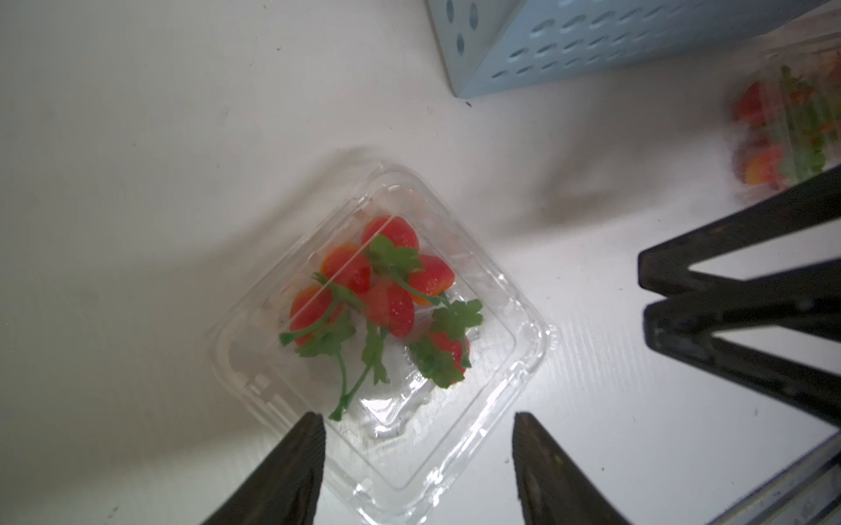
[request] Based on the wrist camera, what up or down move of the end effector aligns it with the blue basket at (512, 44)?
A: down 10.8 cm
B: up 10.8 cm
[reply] B
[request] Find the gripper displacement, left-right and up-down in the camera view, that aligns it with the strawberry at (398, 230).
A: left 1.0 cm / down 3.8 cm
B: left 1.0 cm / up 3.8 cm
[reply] B
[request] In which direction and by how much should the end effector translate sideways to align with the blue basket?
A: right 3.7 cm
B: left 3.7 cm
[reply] A
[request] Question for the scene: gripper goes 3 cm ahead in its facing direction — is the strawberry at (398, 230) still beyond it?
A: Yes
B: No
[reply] A
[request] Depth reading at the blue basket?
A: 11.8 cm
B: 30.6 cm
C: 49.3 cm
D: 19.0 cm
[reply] A
